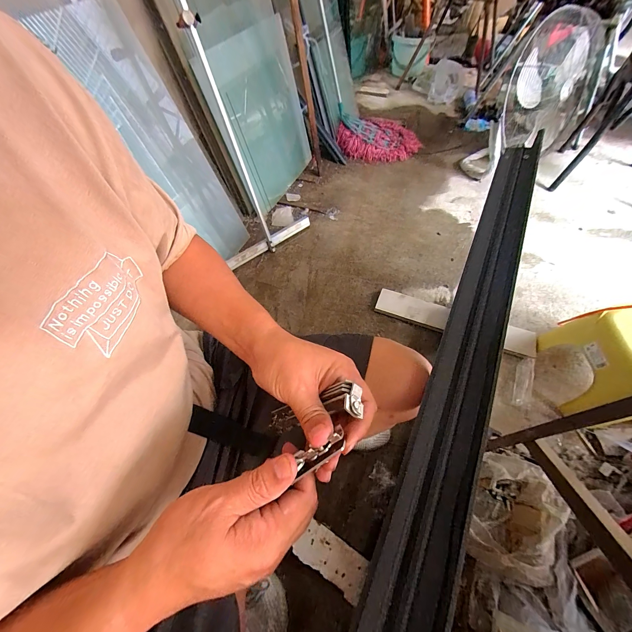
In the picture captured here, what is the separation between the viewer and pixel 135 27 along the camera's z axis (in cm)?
84.3

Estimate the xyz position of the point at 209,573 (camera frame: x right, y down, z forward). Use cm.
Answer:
(-7.1, 17.2, 17.9)

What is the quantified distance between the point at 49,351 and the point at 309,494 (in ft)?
0.738

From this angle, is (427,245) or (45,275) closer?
(45,275)

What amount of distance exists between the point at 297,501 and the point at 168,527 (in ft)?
0.311

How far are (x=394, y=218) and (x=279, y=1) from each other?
1030mm

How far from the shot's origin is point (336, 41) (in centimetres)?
149.3

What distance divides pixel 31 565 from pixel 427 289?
1.133 meters

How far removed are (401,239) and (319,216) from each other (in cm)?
39.7

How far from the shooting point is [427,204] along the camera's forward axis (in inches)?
51.41

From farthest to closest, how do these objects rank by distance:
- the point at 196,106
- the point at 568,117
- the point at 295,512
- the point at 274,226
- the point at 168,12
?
the point at 568,117
the point at 274,226
the point at 196,106
the point at 168,12
the point at 295,512

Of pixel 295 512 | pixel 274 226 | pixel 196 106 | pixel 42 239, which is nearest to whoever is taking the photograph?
pixel 42 239

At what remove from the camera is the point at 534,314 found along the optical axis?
1.006m

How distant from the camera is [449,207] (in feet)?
4.325

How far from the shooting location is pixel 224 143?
1.068m

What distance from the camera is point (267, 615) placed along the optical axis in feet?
1.847

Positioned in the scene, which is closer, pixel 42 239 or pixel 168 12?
pixel 42 239

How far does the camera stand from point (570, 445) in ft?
2.515

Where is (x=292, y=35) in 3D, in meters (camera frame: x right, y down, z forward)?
(-0.102, -1.215, 1.166)

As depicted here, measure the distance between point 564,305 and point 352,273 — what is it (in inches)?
31.80

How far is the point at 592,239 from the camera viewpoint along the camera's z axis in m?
1.215

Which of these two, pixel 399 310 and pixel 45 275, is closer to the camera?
pixel 45 275

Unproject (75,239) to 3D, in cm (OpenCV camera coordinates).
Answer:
(-17.2, -5.5, 19.3)
